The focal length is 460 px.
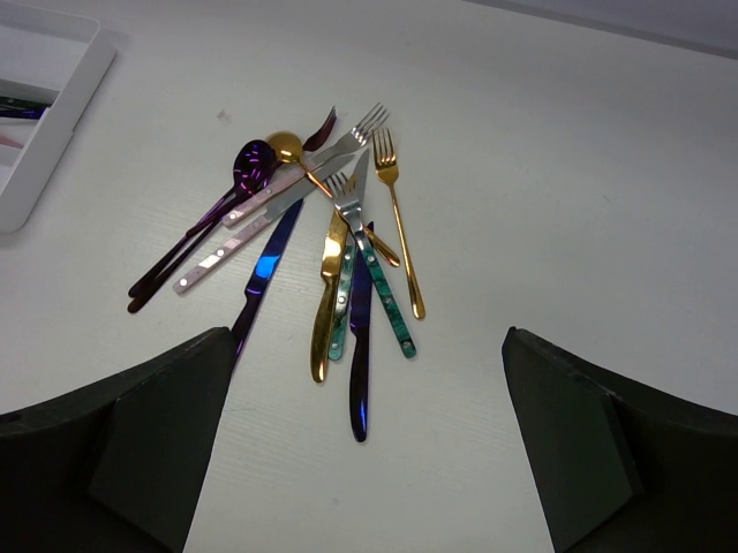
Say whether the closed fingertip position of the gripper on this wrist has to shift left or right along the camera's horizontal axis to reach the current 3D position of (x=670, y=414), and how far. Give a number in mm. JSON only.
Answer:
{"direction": "right", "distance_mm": 51}

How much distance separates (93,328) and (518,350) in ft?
1.407

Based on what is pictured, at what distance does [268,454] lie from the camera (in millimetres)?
396

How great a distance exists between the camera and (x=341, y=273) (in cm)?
44.8

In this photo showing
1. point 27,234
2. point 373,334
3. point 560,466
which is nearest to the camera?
point 560,466

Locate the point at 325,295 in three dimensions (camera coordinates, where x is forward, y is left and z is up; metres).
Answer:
(0.442, 0.038, -0.020)

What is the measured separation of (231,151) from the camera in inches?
19.70

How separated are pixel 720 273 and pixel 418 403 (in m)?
0.336

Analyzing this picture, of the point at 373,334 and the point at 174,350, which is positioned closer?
the point at 174,350

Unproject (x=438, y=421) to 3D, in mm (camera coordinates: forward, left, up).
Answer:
(406, -66, -131)

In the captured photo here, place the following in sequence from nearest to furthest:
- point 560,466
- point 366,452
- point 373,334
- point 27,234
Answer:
point 560,466 → point 366,452 → point 373,334 → point 27,234

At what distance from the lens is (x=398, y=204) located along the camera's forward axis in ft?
1.573

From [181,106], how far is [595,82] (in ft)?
1.603

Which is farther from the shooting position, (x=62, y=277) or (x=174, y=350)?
(x=62, y=277)

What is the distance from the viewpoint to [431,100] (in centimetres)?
52.5

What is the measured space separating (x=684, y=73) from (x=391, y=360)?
49.9 centimetres

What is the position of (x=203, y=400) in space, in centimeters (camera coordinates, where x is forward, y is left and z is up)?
(12.4, 4.4, -3.4)

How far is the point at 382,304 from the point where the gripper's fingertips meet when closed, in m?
0.293

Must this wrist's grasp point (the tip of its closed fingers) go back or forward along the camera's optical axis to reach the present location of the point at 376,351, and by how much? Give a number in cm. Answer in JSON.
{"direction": "forward", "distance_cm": 27.8}

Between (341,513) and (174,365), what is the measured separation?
328 millimetres

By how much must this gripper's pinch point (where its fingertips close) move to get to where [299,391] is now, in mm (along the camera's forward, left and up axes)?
(265, 60, -86)

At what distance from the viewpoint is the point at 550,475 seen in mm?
109

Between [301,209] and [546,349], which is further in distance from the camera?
[301,209]

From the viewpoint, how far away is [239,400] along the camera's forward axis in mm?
411

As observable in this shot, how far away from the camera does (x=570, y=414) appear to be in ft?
0.323

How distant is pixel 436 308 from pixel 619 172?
0.261 m

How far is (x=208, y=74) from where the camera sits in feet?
1.763
